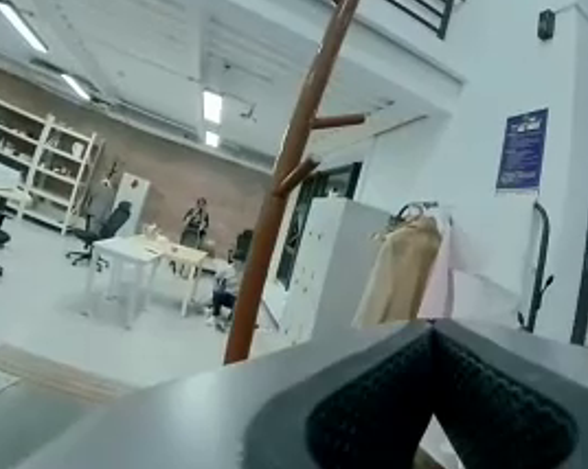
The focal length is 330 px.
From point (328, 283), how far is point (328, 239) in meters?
0.347

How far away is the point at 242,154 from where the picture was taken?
6.677 m

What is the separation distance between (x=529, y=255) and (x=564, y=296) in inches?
24.49

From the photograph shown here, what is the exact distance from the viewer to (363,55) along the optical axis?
194.4 centimetres

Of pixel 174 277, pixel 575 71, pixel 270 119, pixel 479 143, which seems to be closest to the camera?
pixel 575 71

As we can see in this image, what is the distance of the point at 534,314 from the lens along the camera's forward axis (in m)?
0.854

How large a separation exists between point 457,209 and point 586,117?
0.907 metres

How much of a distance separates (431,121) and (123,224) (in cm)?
497.8

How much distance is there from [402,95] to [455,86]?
43.5 centimetres

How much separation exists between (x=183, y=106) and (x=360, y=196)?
349.6 centimetres

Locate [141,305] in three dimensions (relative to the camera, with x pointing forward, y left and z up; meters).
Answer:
(4.326, 1.883, -0.892)

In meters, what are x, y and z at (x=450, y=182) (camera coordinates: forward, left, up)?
(1.987, -1.009, 0.319)

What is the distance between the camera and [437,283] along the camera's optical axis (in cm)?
122.4

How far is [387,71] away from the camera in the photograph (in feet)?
6.541

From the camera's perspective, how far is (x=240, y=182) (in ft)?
22.396

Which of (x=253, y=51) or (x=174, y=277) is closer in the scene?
(x=253, y=51)

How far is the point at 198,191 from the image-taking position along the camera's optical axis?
664.7 centimetres

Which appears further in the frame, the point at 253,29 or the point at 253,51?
the point at 253,51

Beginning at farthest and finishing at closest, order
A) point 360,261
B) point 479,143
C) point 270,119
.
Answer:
1. point 270,119
2. point 360,261
3. point 479,143

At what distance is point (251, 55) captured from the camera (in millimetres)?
2970

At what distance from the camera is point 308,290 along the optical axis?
2.821 meters

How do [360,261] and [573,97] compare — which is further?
[360,261]

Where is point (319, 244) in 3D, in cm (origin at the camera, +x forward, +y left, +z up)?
(285.3, -20.4, -8.4)
